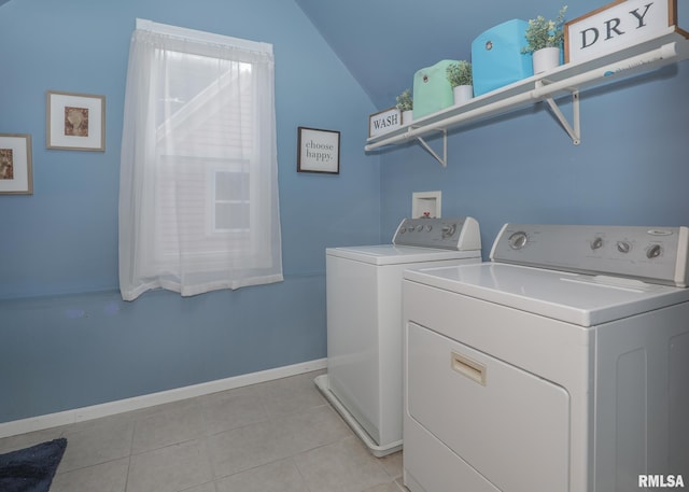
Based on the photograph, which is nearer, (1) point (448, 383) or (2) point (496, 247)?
(1) point (448, 383)

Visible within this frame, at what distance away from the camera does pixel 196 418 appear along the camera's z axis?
2.03 meters

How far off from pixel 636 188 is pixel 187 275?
2219 mm

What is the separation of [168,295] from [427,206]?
175 centimetres

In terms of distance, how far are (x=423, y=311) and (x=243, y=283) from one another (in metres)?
1.38

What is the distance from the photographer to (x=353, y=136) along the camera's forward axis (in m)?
2.74

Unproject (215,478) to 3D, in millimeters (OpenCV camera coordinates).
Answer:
(-563, 1019, 1563)

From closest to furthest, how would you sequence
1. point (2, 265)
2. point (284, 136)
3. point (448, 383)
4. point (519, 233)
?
point (448, 383), point (519, 233), point (2, 265), point (284, 136)

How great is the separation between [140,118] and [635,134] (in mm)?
2307

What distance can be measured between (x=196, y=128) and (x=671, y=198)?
228cm

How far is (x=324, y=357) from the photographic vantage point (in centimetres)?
266

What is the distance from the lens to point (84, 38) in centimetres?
194

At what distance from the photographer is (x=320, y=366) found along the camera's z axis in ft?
8.67

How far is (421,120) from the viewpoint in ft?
6.41

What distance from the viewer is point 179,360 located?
2.22 meters

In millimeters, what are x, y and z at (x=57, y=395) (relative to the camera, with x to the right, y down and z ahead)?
(-1556, 811, 1936)

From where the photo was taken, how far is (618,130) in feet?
4.40

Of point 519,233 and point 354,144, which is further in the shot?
point 354,144

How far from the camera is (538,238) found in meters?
1.45

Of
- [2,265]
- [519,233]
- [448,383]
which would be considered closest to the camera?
[448,383]

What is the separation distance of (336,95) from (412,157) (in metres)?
0.76

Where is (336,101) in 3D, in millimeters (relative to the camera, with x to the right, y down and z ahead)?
(-60, -1074, 2656)
